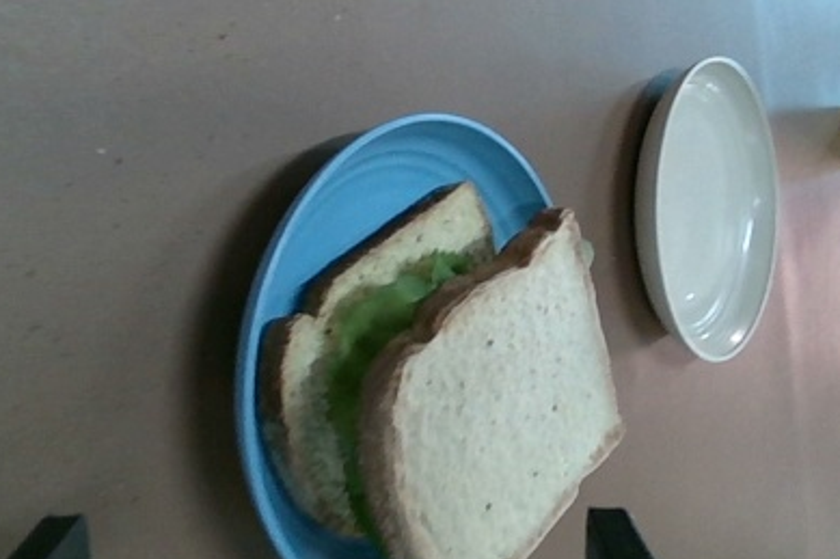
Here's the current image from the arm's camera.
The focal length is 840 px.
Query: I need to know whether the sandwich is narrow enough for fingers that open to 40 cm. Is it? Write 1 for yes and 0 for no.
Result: 1
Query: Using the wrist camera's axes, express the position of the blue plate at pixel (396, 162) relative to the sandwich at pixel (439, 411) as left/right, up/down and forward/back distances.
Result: Left by 1.5 cm / up by 8.8 cm / forward by 5.3 cm
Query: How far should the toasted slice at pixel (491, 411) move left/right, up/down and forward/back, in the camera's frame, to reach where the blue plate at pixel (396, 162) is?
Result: Left by 3.5 cm / up by 9.3 cm / forward by 3.2 cm
